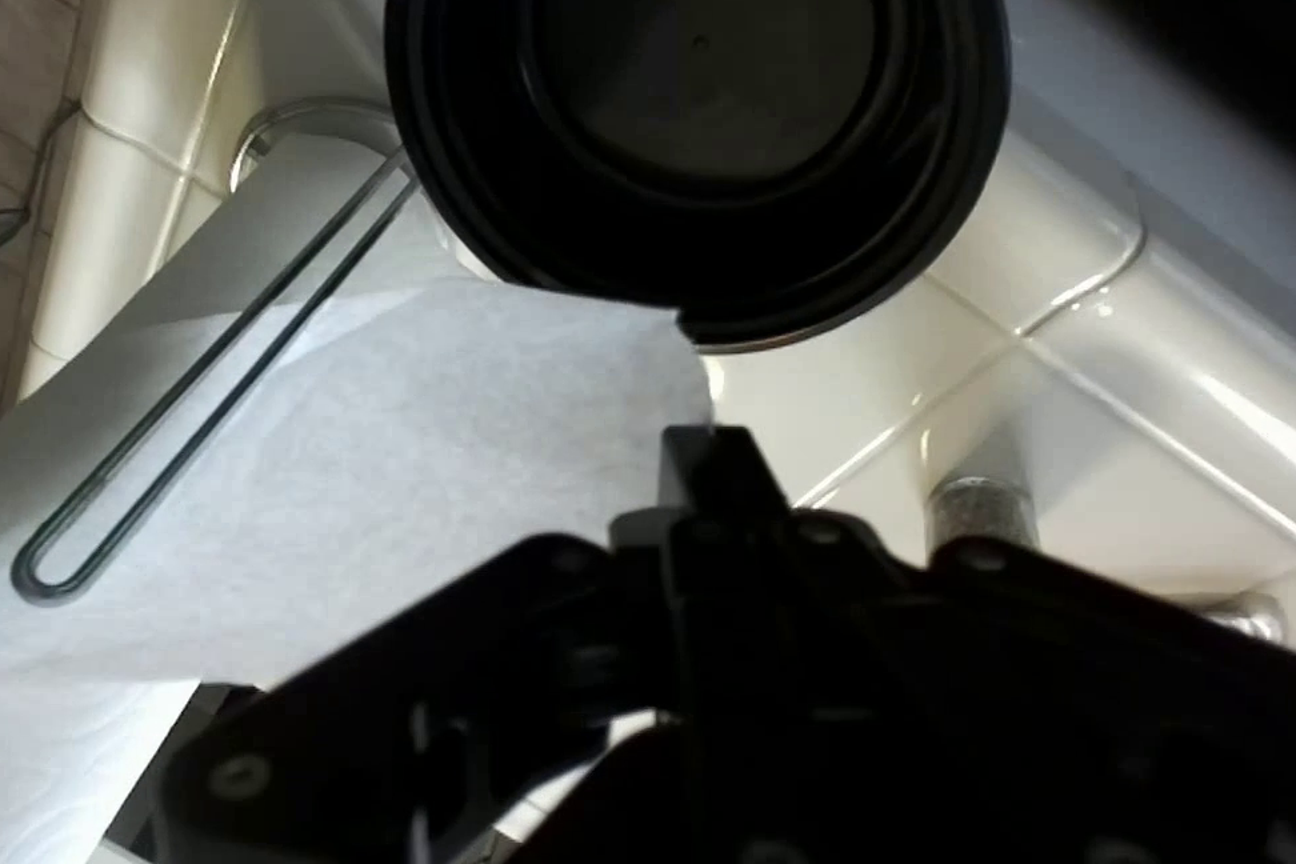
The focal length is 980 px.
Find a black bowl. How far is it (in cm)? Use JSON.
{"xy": [700, 79], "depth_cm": 33.9}
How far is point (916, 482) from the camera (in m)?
0.41
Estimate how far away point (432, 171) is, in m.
0.33
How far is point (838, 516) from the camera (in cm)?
13.1
